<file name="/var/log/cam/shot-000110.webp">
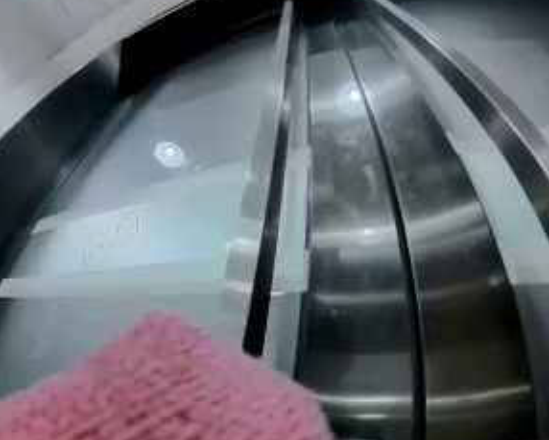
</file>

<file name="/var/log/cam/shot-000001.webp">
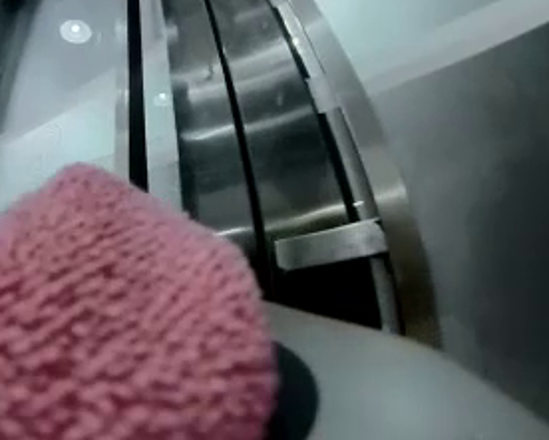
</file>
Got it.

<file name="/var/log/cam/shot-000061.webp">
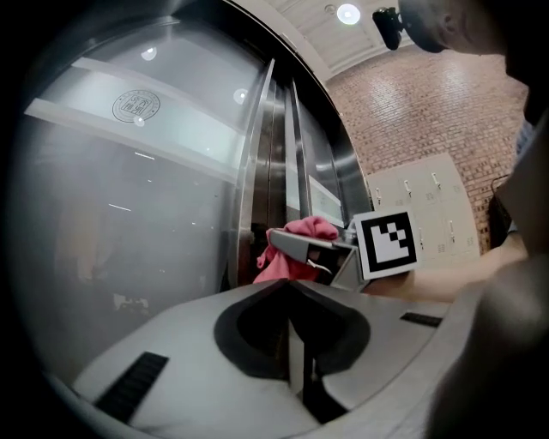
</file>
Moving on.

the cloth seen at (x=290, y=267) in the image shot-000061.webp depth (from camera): 6.9 in
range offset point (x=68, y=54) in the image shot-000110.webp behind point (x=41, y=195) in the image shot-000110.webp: 111.0 in
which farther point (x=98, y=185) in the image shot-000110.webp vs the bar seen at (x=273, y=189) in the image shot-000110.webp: point (x=98, y=185) in the image shot-000110.webp
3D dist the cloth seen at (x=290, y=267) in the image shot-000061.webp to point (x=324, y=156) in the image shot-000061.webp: 43.0 in
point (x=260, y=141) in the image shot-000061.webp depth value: 16.8 in
